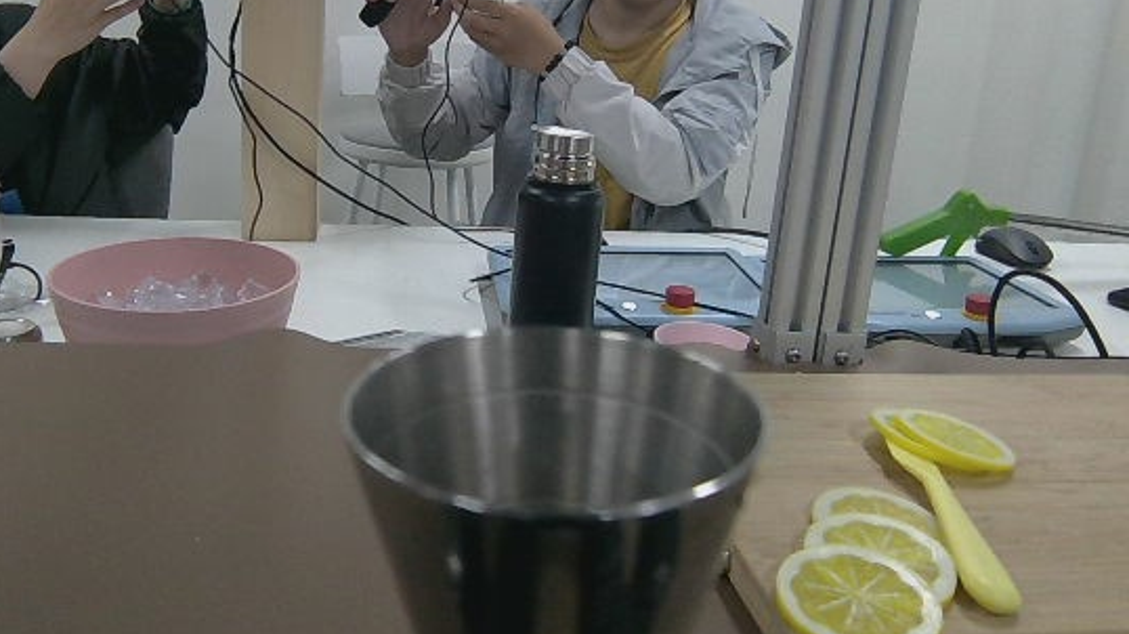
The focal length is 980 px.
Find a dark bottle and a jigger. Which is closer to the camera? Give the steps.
Dark bottle: pixel (557, 231), depth ≈ 76.4 cm
Jigger: pixel (567, 538), depth ≈ 14.9 cm
Comparison: 14.9 < 76.4
Closer to the camera: jigger
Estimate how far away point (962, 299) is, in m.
1.04
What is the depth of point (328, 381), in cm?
58.3
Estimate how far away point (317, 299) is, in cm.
102.1
